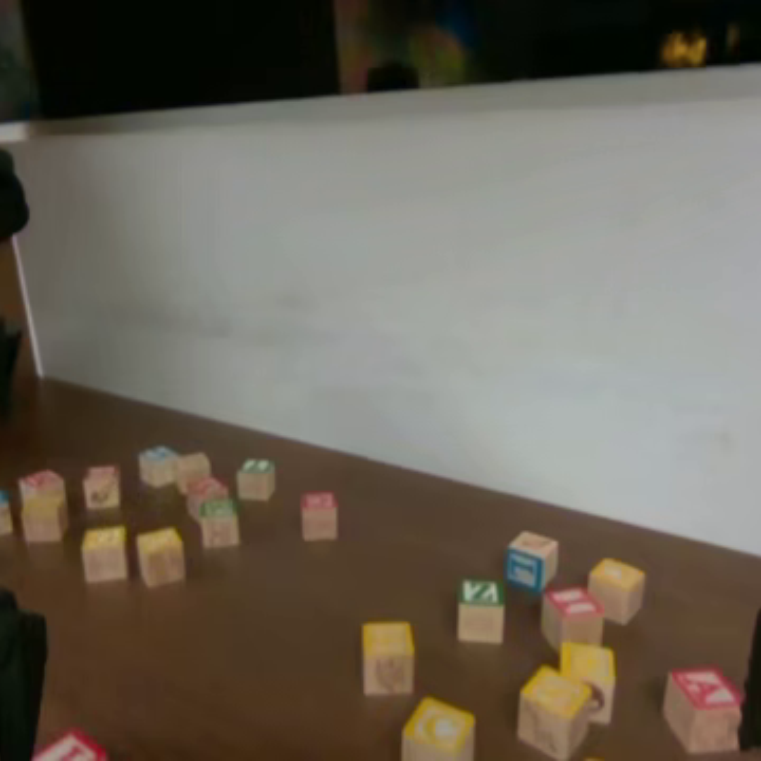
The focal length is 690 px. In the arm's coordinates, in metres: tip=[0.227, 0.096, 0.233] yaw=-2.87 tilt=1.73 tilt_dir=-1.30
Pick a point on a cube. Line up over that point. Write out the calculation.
Cube: at (390, 641)
Going straight down, the gripper lands: below the picture
Error right in the picture ~ 0.013 m
Error up in the picture ~ 0.288 m
Picture right, in the arm's axes = (cos(yaw), sin(yaw)) = (cos(-2.87), sin(-2.87)) = (-0.963, -0.268)
Picture up, in the arm's axes = (-sin(yaw), cos(yaw)) = (0.268, -0.963)
Move = error right * picture right + error up * picture up = 0.013 * (-0.963, -0.268) + 0.288 * (0.268, -0.963) = (0.065, -0.281) m
Target = tip + move = (0.227, 0.096) + (0.065, -0.281) = (0.292, -0.185) m
Length of the move = sqrt(0.065**2 + (-0.281)**2) = 0.288 m
Lined up to begin with (within 0.02 m)? 0.288 >= 0.02, so no
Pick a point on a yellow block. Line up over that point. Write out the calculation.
Yellow block: at (559, 694)
Going straight down, the gripper lands: below the picture
Error right in the picture ~ 0.107 m
Error up in the picture ~ 0.241 m
Picture right, in the arm's axes = (cos(yaw), sin(yaw)) = (cos(-2.87), sin(-2.87)) = (-0.963, -0.268)
Picture up, in the arm's axes = (-sin(yaw), cos(yaw)) = (0.268, -0.963)
Move = error right * picture right + error up * picture up = 0.107 * (-0.963, -0.268) + 0.241 * (0.268, -0.963) = (-0.038, -0.261) m
Target = tip + move = (0.227, 0.096) + (-0.038, -0.261) = (0.189, -0.165) m
Length of the move = sqrt((-0.038)**2 + (-0.261)**2) = 0.264 m
Lined up to begin with (within 0.02 m)? 0.264 >= 0.02, so no
